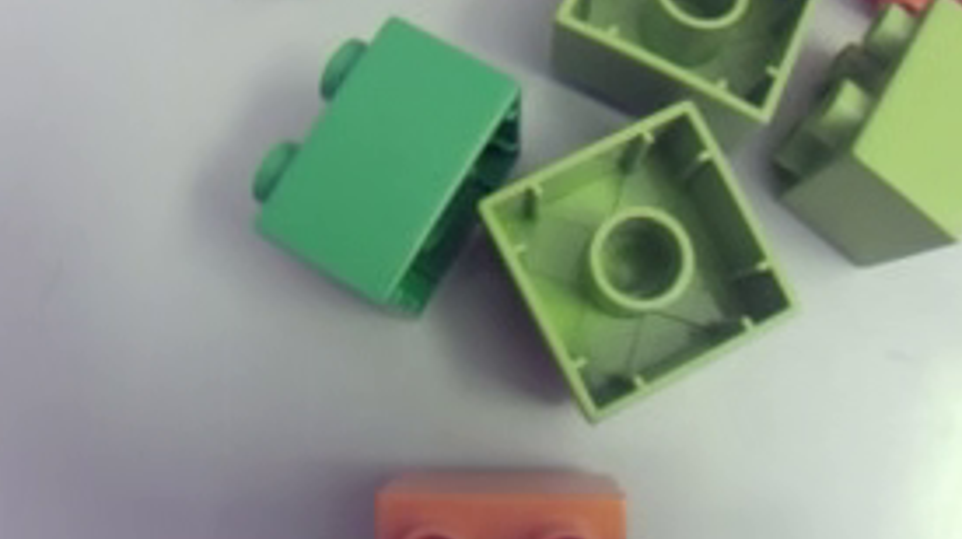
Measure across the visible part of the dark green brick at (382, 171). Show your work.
True size ≈ 3.1 cm
Endpoints: (320, 270), (461, 49)
Size in the image = √((461 - 320)² + (270 - 49)²) = 262 px
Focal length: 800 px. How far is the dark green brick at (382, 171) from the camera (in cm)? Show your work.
Depth = focal length × true size / size in the image = 800 × 3.1 / 262 = 9.5 cm
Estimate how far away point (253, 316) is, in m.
0.122
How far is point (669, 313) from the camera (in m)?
0.108
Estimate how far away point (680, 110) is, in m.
0.097
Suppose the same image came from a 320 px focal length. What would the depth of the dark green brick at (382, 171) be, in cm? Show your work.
Depth = focal length × true size / size in the image = 320 × 3.1 / 262 = 3.8 cm
